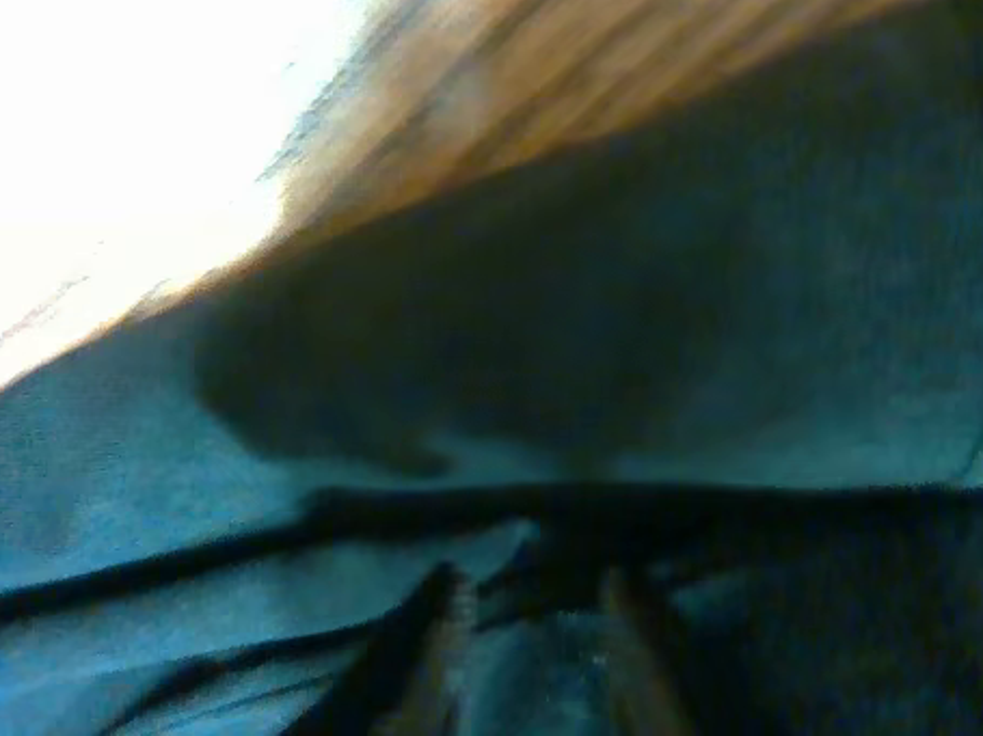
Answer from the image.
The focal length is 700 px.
(1) Across and up/down, how far is the dark cloth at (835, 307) from where the TCP is pointing?
Options: left: 4 centimeters, then up: 4 centimeters | right: 4 centimeters, then down: 4 centimeters | right: 4 centimeters, then up: 4 centimeters | left: 4 centimeters, then down: 4 centimeters
Solution: right: 4 centimeters, then up: 4 centimeters
